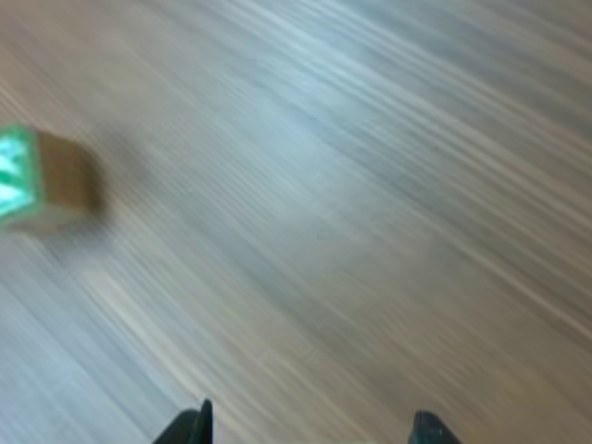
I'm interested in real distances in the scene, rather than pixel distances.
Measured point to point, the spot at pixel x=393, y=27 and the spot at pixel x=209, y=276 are 10.4 cm apart.
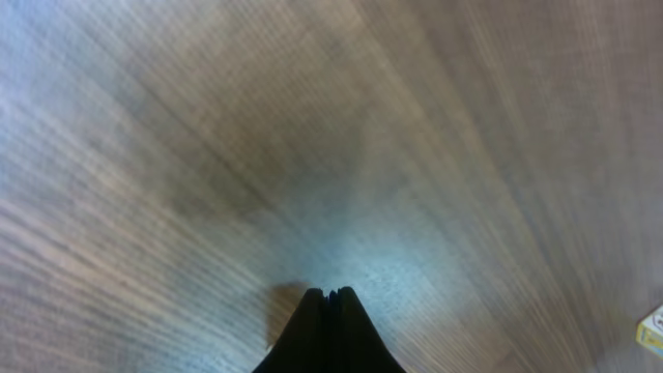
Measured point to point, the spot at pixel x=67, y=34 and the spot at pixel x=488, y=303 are 20.6 cm apart.
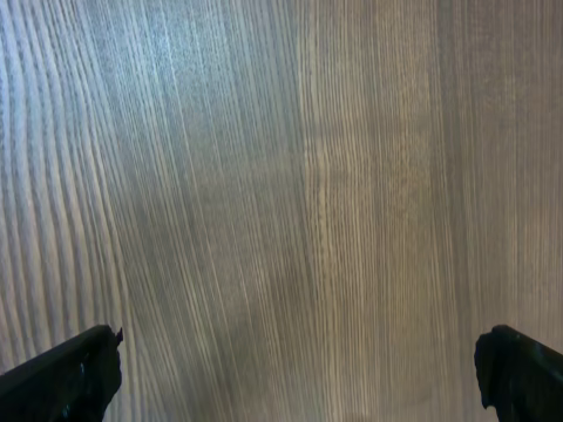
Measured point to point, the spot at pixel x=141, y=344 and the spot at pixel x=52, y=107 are 14.6 cm apart.
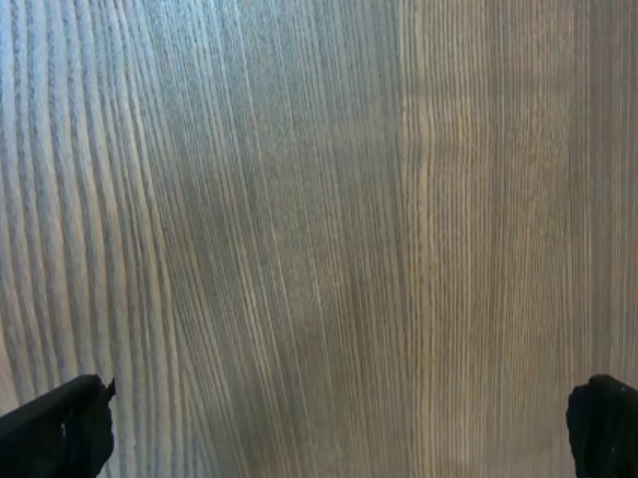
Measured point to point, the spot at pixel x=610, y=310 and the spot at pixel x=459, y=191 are 14.1 cm apart.
